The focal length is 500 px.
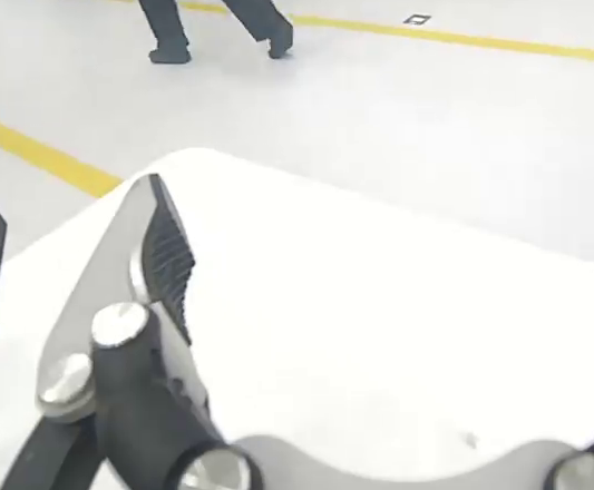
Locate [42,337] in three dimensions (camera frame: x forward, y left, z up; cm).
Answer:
(54.0, 21.8, -7.3)

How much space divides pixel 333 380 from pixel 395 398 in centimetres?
5.1

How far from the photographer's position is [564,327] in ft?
1.234

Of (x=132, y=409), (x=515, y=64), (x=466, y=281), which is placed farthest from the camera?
(x=515, y=64)

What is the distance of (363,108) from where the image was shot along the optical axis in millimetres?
1965

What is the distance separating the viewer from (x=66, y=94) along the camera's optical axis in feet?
9.015

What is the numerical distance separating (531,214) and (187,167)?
1.037 meters

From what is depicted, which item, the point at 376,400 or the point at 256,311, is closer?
the point at 376,400

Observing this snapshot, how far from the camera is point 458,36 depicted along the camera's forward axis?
2.216 meters

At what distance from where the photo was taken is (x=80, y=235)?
2.117 feet

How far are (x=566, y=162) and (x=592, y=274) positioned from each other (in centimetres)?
123.0

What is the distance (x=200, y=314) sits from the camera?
50.5 centimetres

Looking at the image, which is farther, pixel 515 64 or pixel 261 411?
pixel 515 64

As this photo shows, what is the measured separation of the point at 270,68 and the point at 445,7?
1040mm

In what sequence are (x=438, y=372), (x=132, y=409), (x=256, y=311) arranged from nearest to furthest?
1. (x=132, y=409)
2. (x=438, y=372)
3. (x=256, y=311)

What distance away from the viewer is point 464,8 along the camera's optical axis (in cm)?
242.3

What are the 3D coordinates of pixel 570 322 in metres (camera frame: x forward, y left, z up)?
(0.378, -0.219, -0.062)

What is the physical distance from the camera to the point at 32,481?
83 millimetres

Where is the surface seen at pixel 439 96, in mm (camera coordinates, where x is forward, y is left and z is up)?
(1885, -583, 607)

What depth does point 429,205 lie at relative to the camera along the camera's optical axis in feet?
4.880

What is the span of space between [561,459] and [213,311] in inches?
17.90

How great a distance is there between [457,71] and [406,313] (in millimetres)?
1851
